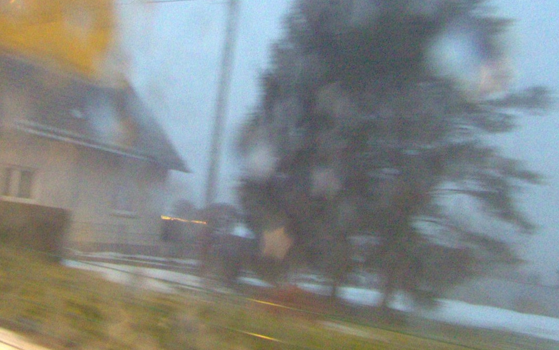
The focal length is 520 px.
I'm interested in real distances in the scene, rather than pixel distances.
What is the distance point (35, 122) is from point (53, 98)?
14.1 m

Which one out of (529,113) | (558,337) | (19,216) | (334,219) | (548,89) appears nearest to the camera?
(548,89)

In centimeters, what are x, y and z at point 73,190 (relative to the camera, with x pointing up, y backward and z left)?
(-53, -1951, 809)

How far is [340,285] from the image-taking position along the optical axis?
16.6 m

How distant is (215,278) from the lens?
17685 millimetres

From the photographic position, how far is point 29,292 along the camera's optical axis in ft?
17.0

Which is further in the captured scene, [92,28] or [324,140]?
[324,140]

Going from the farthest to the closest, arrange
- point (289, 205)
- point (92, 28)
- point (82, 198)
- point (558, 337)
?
point (82, 198), point (558, 337), point (289, 205), point (92, 28)

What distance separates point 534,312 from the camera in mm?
33563

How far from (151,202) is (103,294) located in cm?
1941

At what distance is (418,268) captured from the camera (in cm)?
1531

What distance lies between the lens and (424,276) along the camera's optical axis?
15.0 m

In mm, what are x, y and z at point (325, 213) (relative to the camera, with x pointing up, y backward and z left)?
(-915, -12892, -1079)

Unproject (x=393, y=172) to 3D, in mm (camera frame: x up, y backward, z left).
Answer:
(32, -15873, -3242)

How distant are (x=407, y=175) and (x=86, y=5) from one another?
13.8 metres

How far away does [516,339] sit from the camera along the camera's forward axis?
14.8m

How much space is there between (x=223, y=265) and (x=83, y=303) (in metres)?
12.9

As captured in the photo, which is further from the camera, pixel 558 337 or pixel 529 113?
pixel 558 337

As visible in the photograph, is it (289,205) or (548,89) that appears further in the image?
(289,205)

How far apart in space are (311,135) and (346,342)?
30.1 feet

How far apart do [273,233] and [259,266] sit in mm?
942

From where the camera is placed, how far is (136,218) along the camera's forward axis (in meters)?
22.9

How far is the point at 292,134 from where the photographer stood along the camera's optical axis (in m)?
17.3
